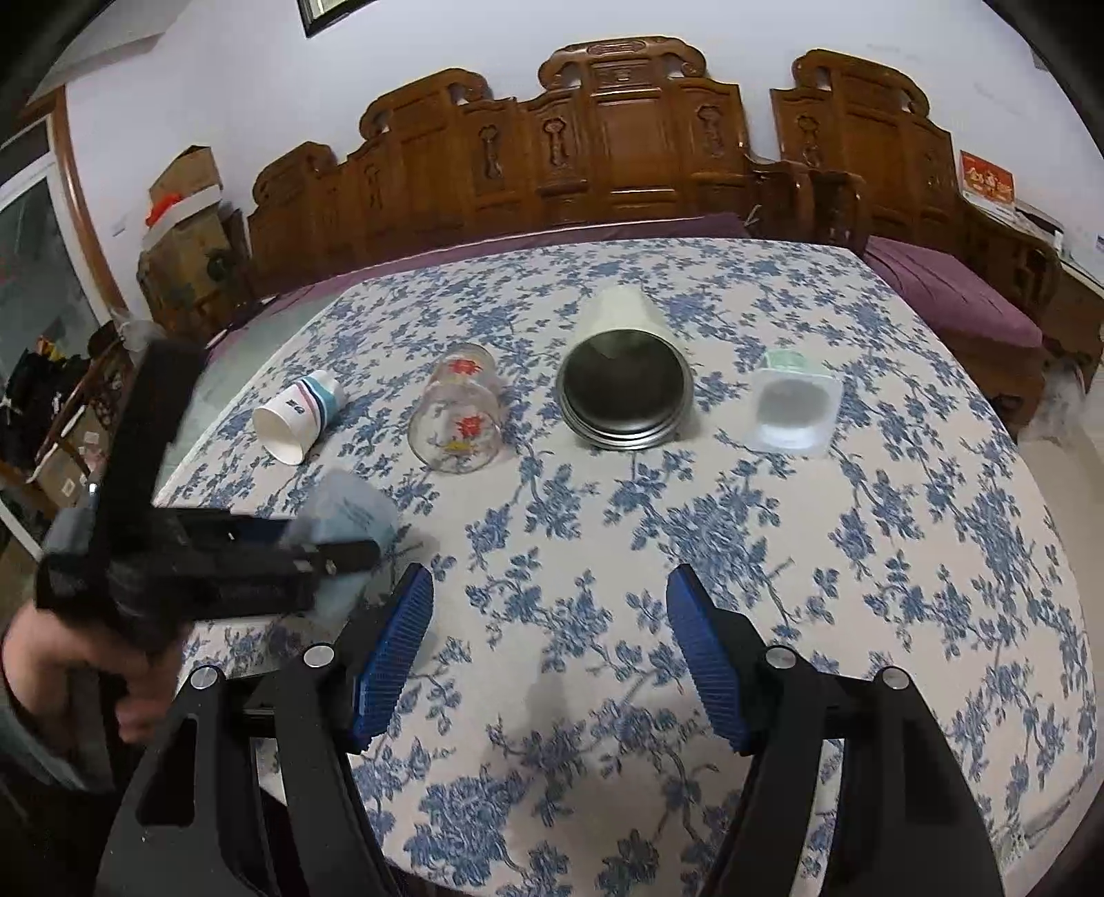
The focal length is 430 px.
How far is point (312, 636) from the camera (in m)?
0.230
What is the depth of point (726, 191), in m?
1.007
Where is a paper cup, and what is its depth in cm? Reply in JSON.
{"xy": [289, 425], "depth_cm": 33.2}
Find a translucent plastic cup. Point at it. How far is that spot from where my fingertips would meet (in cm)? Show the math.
Where the fingertips would meet: pixel (553, 582), depth ≈ 12.9 cm
Translucent plastic cup: pixel (454, 434), depth ≈ 34.2 cm
Ahead = object depth − fingertip depth = 34.2 − 12.9 = 21.3 cm
Right of the fingertips ≈ -7.9 cm
Down from the fingertips ≈ -6.2 cm
Total distance = √(ahead² + right² + down²) = √(21.3² + (-7.9)² + (-6.2)²) = 23.5 cm
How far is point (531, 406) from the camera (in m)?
0.350
